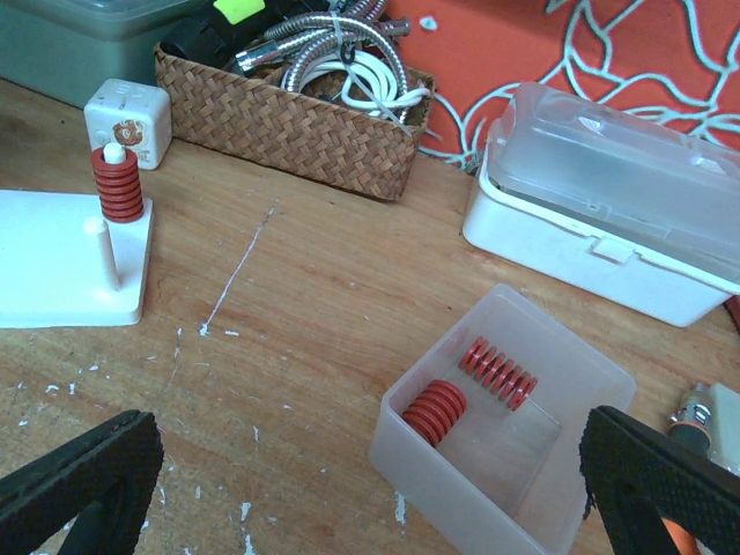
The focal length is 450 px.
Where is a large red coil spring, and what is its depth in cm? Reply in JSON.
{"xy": [119, 187], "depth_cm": 32.2}
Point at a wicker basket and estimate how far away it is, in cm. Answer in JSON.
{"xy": [304, 135], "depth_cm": 42.4}
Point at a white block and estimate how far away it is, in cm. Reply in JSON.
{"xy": [127, 112], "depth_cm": 37.6}
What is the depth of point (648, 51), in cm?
47.0
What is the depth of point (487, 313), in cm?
32.2
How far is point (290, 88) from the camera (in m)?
0.419
